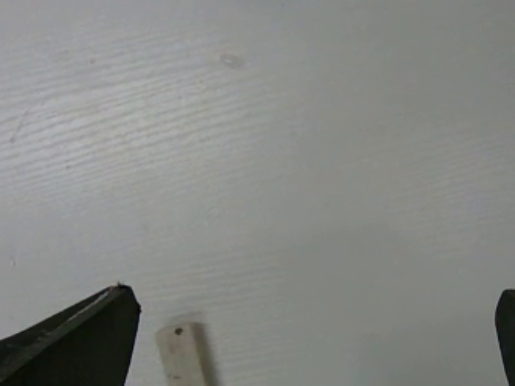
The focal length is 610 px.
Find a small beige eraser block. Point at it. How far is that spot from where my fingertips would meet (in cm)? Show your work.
Where the fingertips would meet: at (312, 301), depth: about 14.9 cm
Small beige eraser block: at (182, 341), depth: about 31.4 cm
Forward = object depth - fingertip depth = 31.4 - 14.9 = 16.5 cm
Right of the fingertips: about -6.7 cm
Down from the fingertips: about 4.4 cm
Straight-line distance = sqrt(forward^2 + right^2 + down^2) = sqrt(16.5^2 + (-6.7)^2 + 4.4^2) = 18.3 cm
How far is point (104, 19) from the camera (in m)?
0.332
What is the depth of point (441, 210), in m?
0.310
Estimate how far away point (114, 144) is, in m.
0.330
